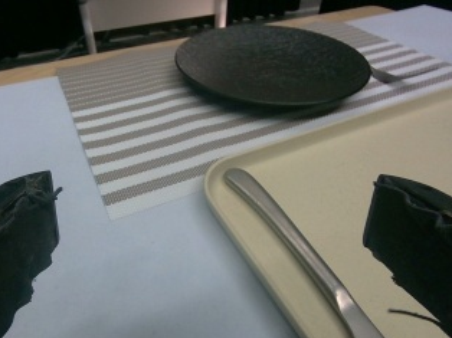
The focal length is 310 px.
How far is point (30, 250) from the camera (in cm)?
7.5
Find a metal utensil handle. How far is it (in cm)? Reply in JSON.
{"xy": [241, 181], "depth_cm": 22.3}
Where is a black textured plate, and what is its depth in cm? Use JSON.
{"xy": [262, 65], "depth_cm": 36.5}
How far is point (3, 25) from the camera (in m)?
1.789
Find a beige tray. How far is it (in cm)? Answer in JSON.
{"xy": [418, 140], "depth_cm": 26.5}
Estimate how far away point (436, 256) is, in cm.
6.7
